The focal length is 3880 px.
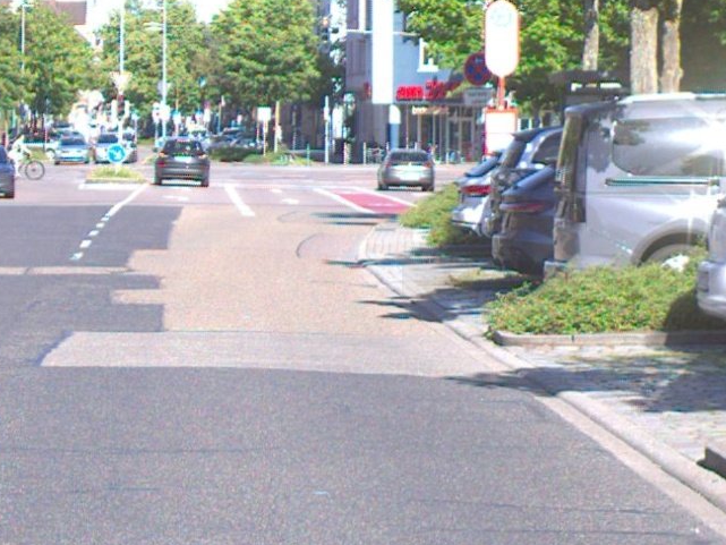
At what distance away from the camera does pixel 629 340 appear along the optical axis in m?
28.4

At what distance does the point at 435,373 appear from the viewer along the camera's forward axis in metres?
25.9

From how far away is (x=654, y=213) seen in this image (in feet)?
101

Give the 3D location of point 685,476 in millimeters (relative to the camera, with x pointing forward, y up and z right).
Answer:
(18118, -939, 1498)

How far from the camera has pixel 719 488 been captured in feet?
57.0

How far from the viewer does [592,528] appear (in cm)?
1563

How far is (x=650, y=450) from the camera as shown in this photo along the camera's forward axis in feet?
64.4

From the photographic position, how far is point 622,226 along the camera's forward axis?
30736 mm

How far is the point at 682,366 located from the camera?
26.6m

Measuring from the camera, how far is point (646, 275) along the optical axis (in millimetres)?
29693
